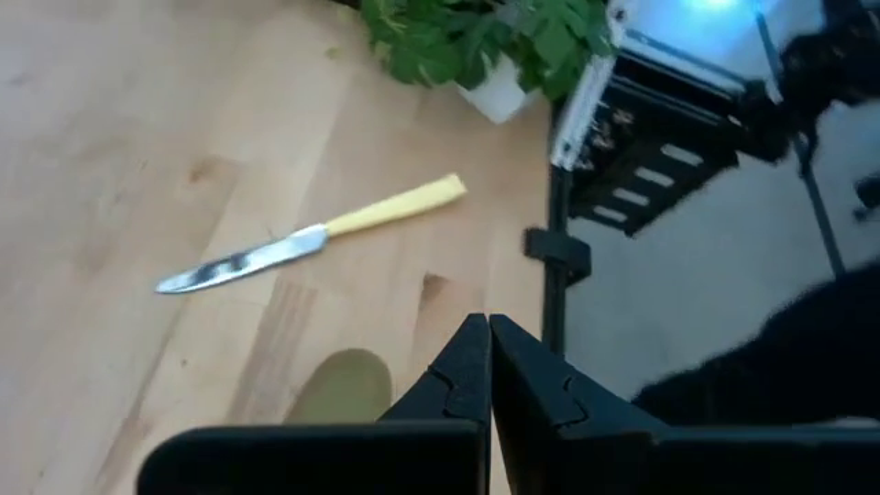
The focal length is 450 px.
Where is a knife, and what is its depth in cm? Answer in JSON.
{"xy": [437, 193], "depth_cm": 33.7}
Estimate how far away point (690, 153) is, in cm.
50.2
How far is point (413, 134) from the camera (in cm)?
37.1
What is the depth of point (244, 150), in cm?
31.9
